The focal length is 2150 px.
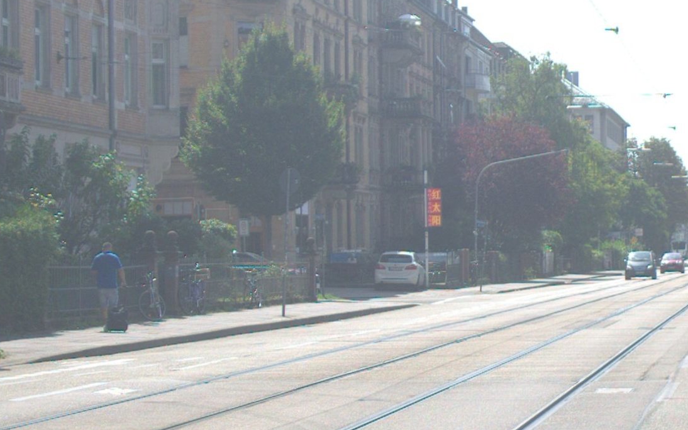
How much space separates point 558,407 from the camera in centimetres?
2046

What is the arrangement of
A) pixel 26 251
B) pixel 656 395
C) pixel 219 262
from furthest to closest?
1. pixel 219 262
2. pixel 26 251
3. pixel 656 395

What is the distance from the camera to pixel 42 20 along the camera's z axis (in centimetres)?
5695

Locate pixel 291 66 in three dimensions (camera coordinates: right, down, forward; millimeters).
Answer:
(-1766, -4965, 72789)

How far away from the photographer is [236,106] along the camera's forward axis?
72.1m

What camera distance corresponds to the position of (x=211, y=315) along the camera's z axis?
4771cm

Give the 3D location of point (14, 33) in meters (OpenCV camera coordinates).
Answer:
(-8.28, -4.55, 54.65)

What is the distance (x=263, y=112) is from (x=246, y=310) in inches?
831

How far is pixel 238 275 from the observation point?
173ft

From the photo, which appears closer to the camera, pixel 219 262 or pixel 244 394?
pixel 244 394

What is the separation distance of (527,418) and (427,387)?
4.68 meters

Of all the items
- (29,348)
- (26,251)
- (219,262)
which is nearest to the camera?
(29,348)

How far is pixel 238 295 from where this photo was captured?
173 feet

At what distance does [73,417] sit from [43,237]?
18.5 metres

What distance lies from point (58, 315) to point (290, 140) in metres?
32.2

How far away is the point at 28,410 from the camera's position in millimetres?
20686

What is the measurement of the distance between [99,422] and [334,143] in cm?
5232

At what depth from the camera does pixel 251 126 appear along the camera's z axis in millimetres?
71475

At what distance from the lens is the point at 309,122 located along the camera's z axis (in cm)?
7152

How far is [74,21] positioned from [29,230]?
2254 centimetres

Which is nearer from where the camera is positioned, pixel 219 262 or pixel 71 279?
pixel 71 279

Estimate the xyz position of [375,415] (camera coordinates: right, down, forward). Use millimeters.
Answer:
(295, 1846, 19933)

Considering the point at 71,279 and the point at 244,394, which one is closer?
the point at 244,394
